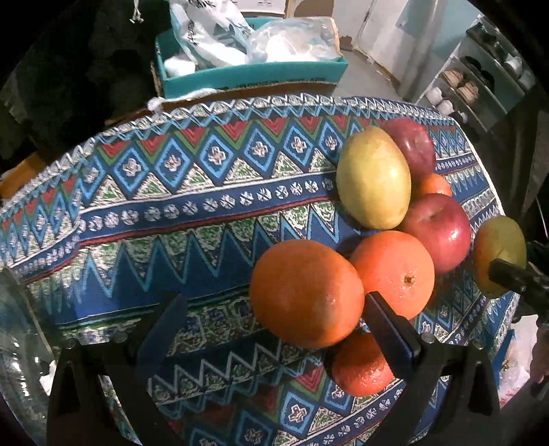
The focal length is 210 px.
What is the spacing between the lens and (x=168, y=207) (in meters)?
0.134

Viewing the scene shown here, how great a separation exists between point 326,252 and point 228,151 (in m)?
0.115

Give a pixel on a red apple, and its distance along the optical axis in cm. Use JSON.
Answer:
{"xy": [436, 232], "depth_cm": 12.6}

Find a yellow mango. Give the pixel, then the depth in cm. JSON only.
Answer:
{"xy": [374, 178], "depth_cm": 12.6}

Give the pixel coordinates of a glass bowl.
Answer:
(21,347)

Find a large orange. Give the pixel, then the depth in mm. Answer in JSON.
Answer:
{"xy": [305, 292], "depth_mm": 86}

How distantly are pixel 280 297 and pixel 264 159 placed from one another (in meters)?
0.119

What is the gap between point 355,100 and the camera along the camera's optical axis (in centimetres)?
19.9

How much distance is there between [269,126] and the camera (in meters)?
0.170

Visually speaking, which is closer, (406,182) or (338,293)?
(338,293)

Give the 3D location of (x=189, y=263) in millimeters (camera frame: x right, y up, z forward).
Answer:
(-53, -20, 126)

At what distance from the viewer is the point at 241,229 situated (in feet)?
0.482

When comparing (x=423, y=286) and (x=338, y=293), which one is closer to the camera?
(x=338, y=293)

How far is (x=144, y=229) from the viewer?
4.77 inches

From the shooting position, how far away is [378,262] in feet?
0.383

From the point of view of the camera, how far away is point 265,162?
0.549 feet

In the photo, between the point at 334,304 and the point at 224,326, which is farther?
the point at 224,326

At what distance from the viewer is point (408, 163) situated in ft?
0.490

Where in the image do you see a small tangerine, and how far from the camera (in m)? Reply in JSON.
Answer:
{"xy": [362, 365], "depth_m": 0.098}

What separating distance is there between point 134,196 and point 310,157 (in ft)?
0.486

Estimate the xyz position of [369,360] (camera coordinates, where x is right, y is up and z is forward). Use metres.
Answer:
(0.057, -0.077, 0.099)

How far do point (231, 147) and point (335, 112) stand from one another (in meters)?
0.114

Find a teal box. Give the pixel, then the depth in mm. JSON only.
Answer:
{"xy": [250, 77], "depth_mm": 266}
